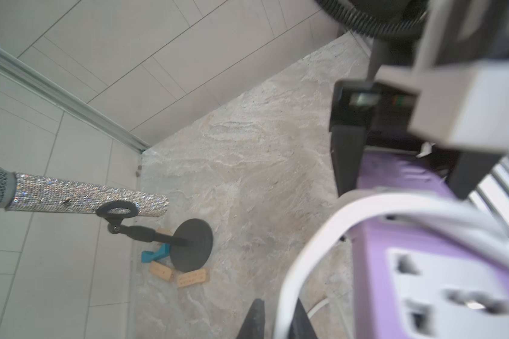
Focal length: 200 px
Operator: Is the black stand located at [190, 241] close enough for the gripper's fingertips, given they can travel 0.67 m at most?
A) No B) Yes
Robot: B)
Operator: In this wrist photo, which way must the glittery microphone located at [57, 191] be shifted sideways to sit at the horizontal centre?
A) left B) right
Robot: B)
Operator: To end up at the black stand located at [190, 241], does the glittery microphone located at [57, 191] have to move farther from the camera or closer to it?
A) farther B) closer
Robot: A)
